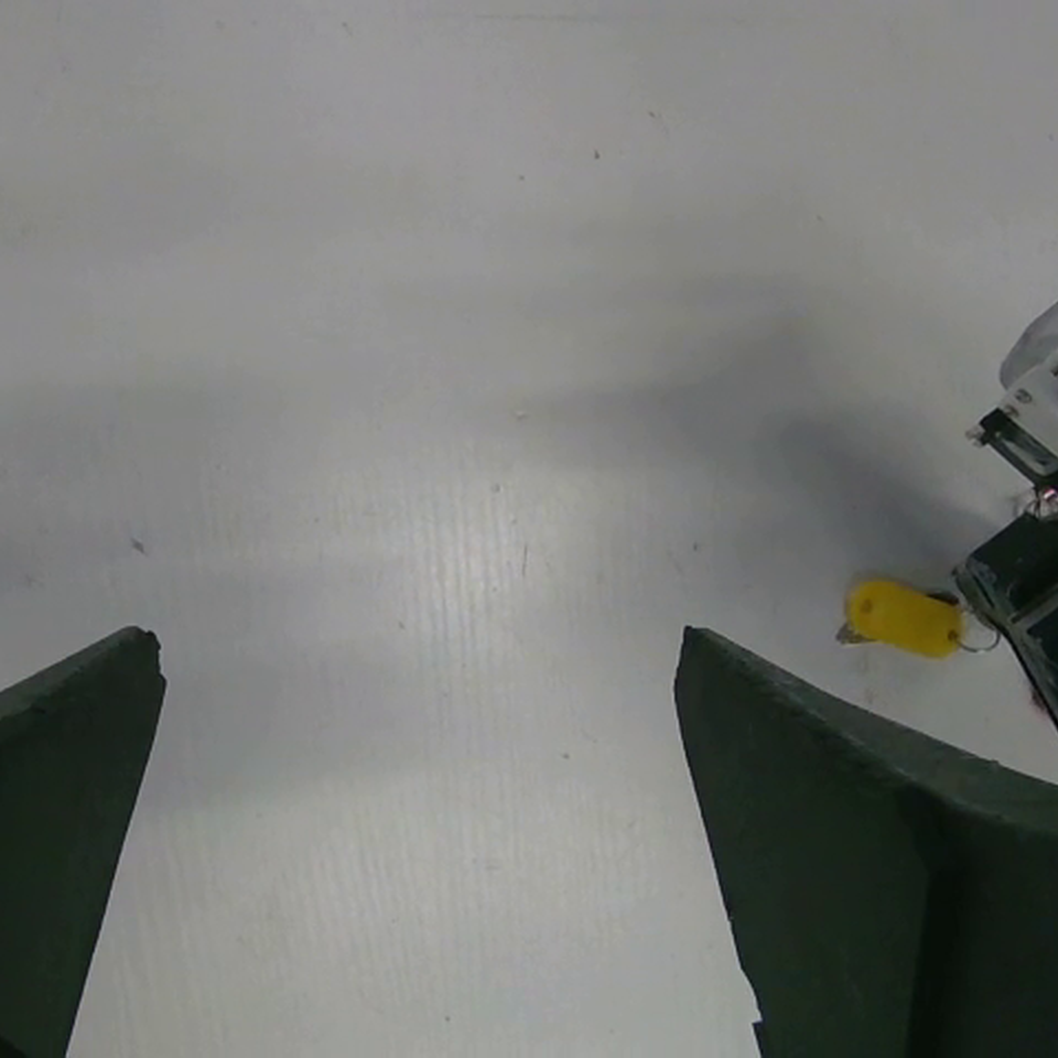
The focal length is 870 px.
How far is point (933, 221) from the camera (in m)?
0.331
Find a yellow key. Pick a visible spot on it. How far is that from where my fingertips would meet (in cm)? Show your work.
Where the fingertips would meet: pixel (420, 642), depth ≈ 14.9 cm
Yellow key: pixel (887, 611), depth ≈ 32.2 cm
Ahead = object depth − fingertip depth = 32.2 − 14.9 = 17.3 cm
Right of the fingertips ≈ 17.6 cm
Down from the fingertips ≈ 1.0 cm
Distance = √(ahead² + right² + down²) = √(17.3² + 17.6² + 1.0²) = 24.7 cm
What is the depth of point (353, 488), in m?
0.289
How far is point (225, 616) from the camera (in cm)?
28.2
